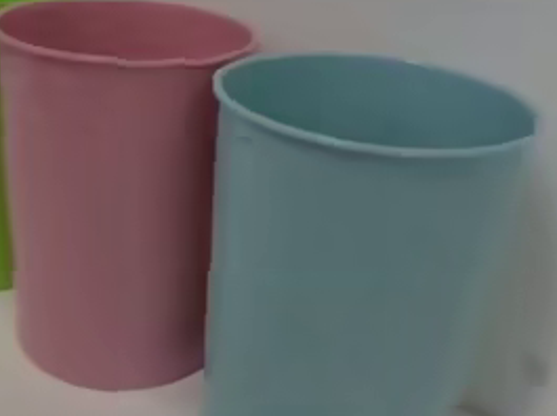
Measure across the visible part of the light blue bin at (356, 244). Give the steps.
Real size ≈ 14.0 cm
Edges: (212, 283), (485, 293)
Apparent size = √((485 − 212)² + (293 − 283)²) = 273 px
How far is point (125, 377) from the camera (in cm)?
54.2
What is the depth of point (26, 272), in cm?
54.1
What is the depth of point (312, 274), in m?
0.390
